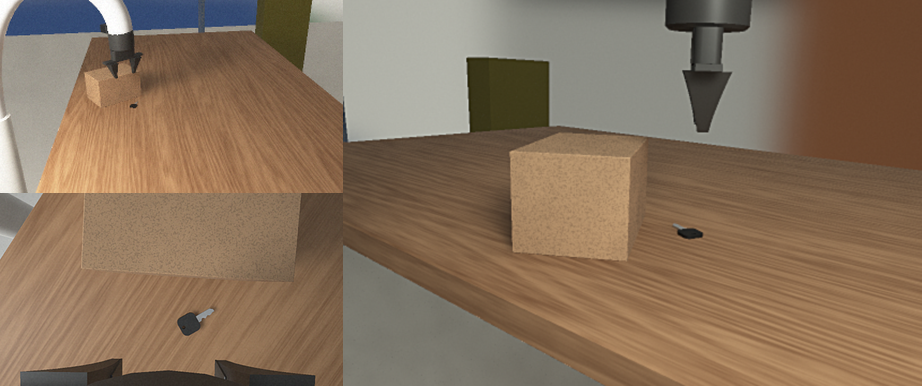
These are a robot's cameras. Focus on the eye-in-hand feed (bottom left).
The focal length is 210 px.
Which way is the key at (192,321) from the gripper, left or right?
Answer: That's right.
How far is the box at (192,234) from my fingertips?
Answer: 0.09 metres from the fingertips.
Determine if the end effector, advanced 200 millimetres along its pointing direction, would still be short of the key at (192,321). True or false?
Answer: False
